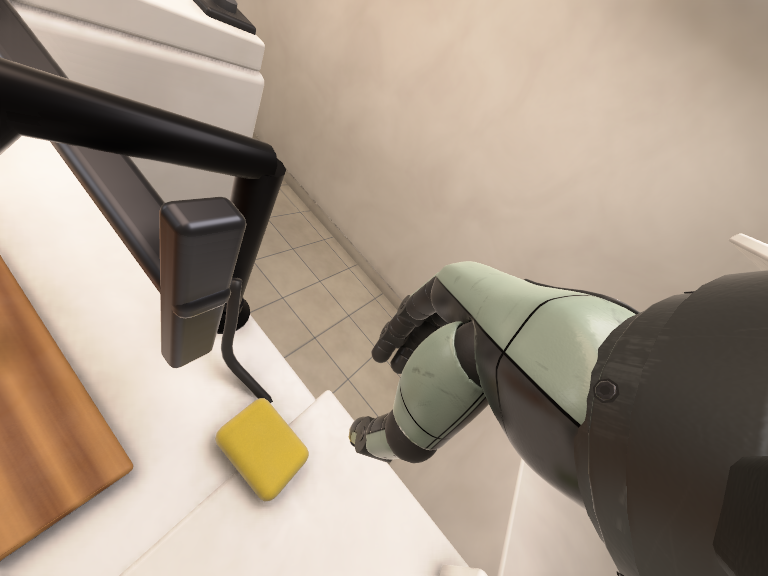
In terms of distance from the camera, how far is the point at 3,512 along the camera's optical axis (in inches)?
10.08

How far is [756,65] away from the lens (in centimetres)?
87.5

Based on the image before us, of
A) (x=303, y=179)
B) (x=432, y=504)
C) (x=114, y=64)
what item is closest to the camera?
(x=114, y=64)

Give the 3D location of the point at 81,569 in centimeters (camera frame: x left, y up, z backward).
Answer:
(30.3, -28.2, -27.1)

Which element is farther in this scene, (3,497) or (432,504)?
(432,504)

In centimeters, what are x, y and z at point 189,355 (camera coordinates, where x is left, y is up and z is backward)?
(20.8, -7.2, -28.9)

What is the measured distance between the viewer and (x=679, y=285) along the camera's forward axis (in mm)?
1156

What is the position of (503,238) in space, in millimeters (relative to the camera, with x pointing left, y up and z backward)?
(-654, 271, -1480)

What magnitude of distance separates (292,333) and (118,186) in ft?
4.37

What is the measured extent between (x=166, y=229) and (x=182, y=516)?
367 millimetres

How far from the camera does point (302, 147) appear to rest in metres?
2.04

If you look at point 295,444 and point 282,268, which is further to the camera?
point 282,268

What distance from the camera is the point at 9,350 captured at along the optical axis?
0.32 m

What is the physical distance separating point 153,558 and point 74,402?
7.80 inches

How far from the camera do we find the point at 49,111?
0.478 feet

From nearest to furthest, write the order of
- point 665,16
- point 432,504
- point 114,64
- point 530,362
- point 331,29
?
point 530,362, point 114,64, point 432,504, point 665,16, point 331,29

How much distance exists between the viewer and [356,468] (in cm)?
45.5

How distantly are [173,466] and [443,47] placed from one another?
1.81m

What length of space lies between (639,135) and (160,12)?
1.61 meters

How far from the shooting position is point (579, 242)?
129.8 centimetres

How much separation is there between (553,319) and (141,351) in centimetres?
52.5

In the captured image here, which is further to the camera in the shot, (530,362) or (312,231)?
(312,231)

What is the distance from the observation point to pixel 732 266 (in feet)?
3.46
